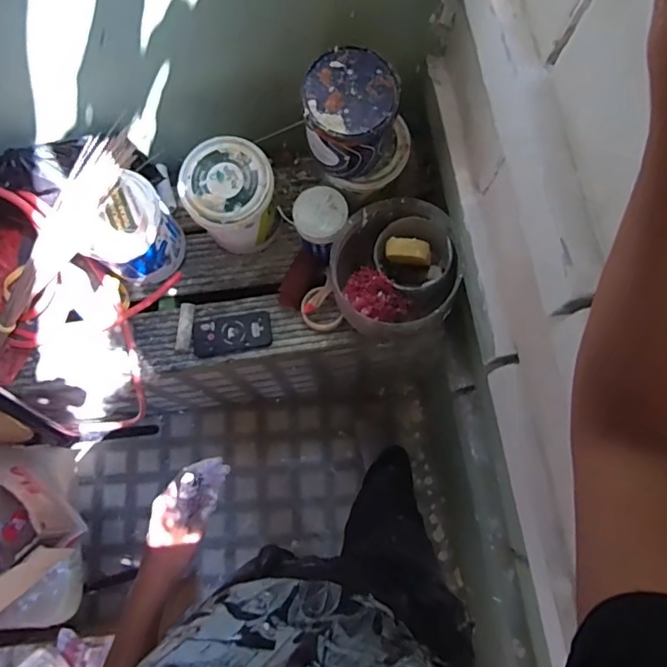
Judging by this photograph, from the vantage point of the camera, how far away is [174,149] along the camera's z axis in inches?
42.60

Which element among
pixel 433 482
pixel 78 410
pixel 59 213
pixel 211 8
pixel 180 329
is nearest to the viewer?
pixel 211 8

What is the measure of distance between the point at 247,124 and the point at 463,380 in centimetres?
71.2

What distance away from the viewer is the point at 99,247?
0.953 metres

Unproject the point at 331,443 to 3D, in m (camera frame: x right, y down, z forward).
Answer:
(-0.007, 0.333, 1.548)

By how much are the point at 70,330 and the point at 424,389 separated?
100.0 cm

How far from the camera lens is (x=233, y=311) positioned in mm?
1119

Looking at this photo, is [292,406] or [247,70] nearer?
[247,70]

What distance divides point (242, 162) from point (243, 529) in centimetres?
102.5

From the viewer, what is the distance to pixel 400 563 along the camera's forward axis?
69.2 centimetres

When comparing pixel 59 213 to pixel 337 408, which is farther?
pixel 337 408

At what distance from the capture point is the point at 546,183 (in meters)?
0.617

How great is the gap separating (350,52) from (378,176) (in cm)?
22.5

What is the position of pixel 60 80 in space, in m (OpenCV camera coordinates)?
(-0.477, -0.441, 0.888)

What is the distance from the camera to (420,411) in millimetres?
1573

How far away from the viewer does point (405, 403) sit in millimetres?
1569

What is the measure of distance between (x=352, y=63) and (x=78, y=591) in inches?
43.15

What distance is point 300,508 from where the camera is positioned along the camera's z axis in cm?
150.2

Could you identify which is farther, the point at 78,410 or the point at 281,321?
the point at 78,410

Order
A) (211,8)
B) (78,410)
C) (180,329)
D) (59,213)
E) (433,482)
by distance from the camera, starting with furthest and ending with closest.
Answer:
(433,482), (78,410), (180,329), (59,213), (211,8)

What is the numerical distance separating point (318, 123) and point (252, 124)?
1.097 ft

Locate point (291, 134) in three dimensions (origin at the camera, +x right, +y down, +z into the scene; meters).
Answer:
(-0.095, -0.452, 1.156)

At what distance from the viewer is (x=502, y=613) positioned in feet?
3.186
